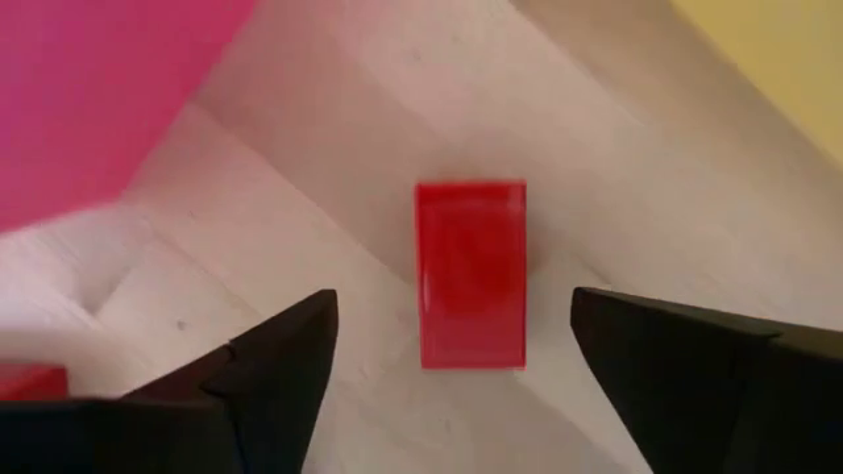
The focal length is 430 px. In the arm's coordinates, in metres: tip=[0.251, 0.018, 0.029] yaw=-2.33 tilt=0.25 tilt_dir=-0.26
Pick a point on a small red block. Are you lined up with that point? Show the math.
Small red block: pixel (470, 274)
Where the gripper would land: (465, 284)
Offset right in the image ≈ 0.002 m
Offset up in the image ≈ 0.003 m
Image right, in the arm's axes = (cos(yaw), sin(yaw)) = (cos(-2.33), sin(-2.33)) = (-0.688, -0.725)
Image up, in the arm's axes = (-sin(yaw), cos(yaw)) = (0.725, -0.688)
Move = offset right × image right + offset up × image up = 0.002 × (-0.688, -0.725) + 0.003 × (0.725, -0.688) = (0.001, -0.004) m
Goal = tip + move = (0.251, 0.018) + (0.001, -0.004) = (0.252, 0.014) m
Length of the move = √(0.001² + (-0.004)²) = 0.004 m
Lined up (within 0.02 m)? 0.004 < 0.02, so yes
